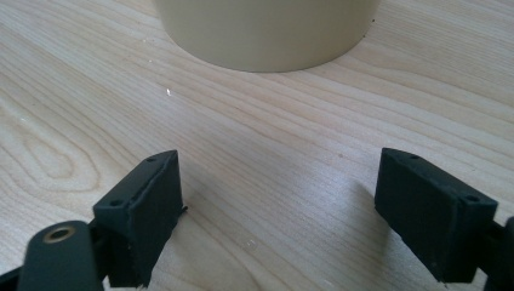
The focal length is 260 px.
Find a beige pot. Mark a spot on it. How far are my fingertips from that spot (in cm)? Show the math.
Where the fingertips would meet: pixel (277, 160), depth ≈ 11.2 cm
Beige pot: pixel (253, 35), depth ≈ 11.8 cm
Forward = object depth - fingertip depth = 11.8 - 11.2 = 0.6 cm
Right of the fingertips ≈ -1.0 cm
Down from the fingertips ≈ -5.6 cm
Distance = √(forward² + right² + down²) = √(0.6² + (-1.0)² + (-5.6)²) = 5.7 cm
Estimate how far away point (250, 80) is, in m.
0.134
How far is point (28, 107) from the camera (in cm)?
12.6
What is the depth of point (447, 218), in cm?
6.1
